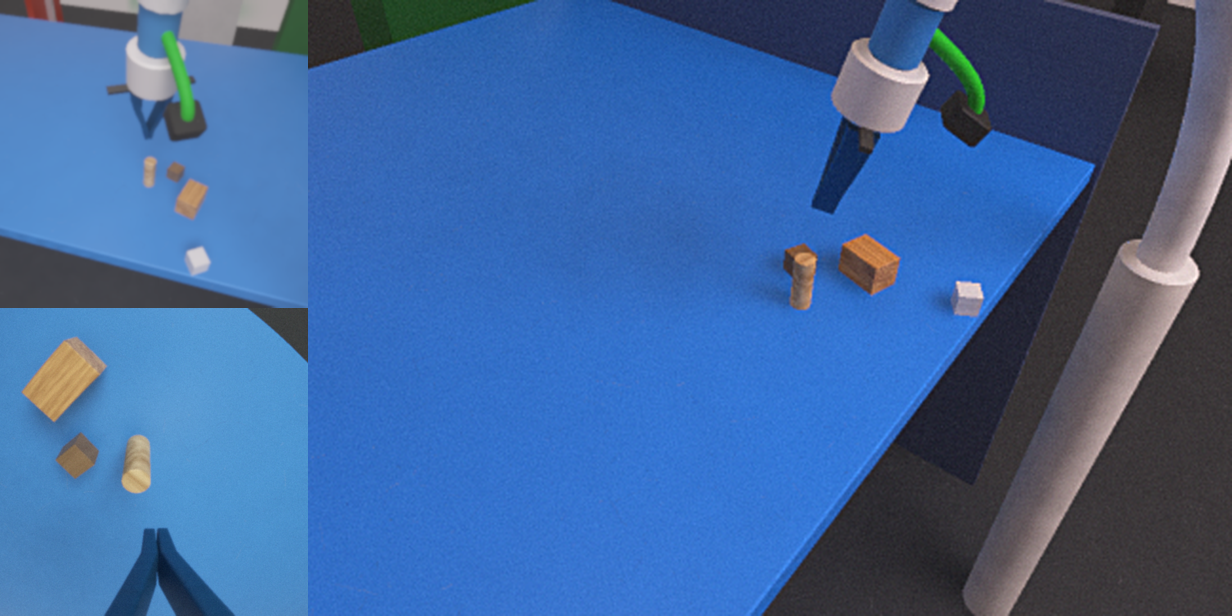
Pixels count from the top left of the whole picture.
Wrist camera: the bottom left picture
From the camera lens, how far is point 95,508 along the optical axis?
291 millimetres

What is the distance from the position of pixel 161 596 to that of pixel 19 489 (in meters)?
0.29

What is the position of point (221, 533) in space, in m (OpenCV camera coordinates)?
(0.089, 0.093, 0.319)

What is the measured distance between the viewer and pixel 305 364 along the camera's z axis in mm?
207

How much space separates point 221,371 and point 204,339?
0.107 ft

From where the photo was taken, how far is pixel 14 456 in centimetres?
25.1

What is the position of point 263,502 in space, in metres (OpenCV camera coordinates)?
(0.134, 0.049, 0.293)

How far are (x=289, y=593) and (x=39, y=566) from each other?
47.9cm

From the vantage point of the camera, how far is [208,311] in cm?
18.5

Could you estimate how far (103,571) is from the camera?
359 millimetres

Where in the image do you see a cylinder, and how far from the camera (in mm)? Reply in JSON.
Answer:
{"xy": [137, 465], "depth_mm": 197}

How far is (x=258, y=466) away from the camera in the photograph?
26.5 cm

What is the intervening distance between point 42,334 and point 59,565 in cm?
31.9

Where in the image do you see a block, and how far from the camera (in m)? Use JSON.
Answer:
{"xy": [78, 455], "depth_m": 0.223}

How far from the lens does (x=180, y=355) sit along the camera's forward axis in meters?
0.20

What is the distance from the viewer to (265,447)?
25.3cm
